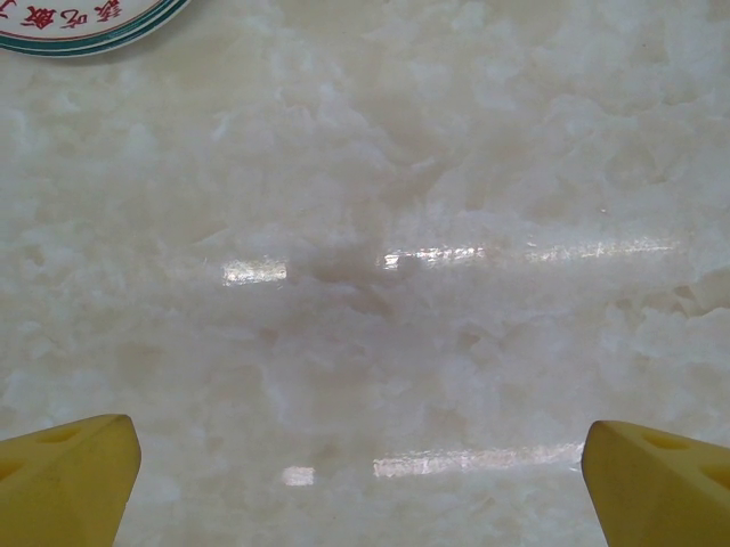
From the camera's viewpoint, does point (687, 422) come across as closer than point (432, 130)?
No

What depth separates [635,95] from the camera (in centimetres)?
25.5

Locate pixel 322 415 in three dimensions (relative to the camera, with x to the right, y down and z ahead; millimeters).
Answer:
(-22, 85, 277)

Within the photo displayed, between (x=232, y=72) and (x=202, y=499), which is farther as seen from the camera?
(x=202, y=499)

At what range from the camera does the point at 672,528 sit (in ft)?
0.230

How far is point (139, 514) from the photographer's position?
11.20 inches

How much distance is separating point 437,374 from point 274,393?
10.1cm

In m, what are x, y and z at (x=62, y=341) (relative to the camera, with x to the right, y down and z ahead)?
(-0.180, 0.039, 0.271)

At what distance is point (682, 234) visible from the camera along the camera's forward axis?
265 mm

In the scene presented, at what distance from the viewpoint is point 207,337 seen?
0.890 ft

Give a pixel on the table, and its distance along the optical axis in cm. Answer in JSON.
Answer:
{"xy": [366, 172], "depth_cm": 26.0}

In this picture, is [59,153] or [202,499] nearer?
[59,153]

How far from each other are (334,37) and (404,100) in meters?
0.053

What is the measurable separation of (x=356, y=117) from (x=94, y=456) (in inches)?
8.67

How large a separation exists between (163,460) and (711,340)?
348 mm

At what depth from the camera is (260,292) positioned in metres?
0.268

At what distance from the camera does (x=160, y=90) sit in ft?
0.834

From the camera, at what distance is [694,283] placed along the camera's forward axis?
26.8cm
